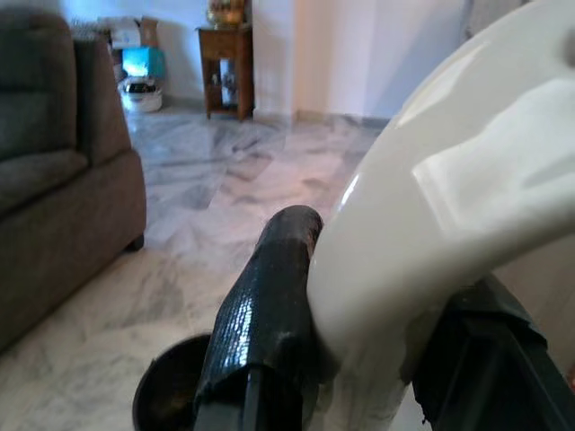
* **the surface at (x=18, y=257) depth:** 967 millimetres.
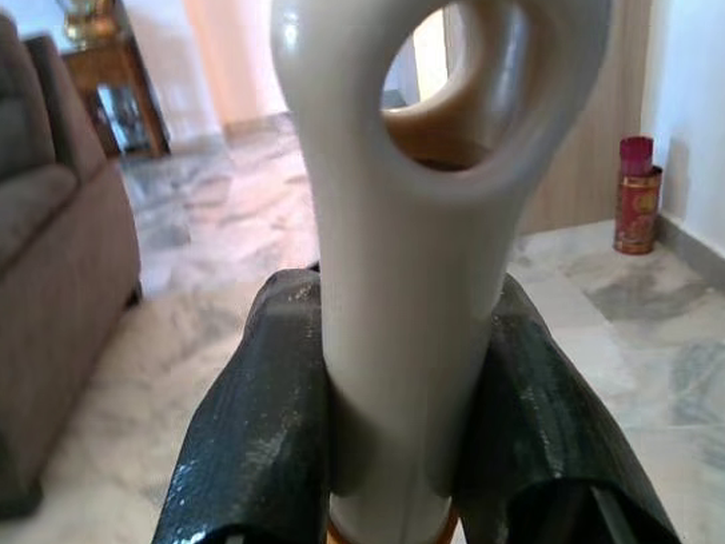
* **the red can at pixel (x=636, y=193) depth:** 1425 millimetres.
